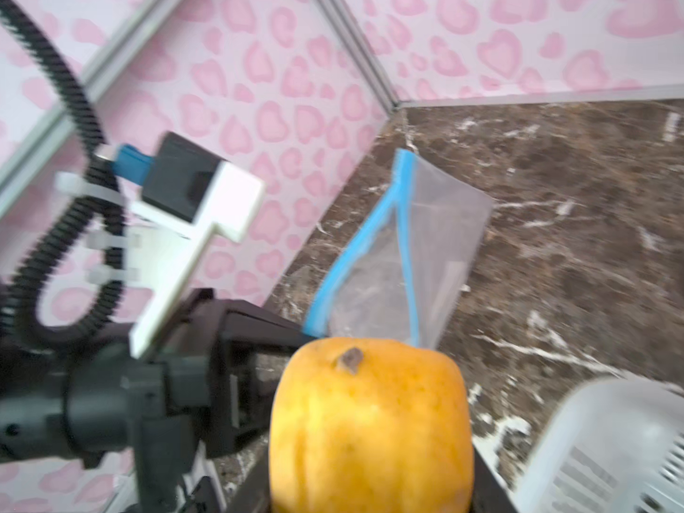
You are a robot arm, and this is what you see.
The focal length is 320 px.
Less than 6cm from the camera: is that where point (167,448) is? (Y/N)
N
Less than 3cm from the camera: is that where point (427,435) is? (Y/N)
N
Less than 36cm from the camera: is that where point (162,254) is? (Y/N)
Y
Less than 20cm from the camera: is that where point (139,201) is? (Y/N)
Y
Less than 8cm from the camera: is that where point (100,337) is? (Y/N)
N
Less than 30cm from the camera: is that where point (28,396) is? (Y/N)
Y
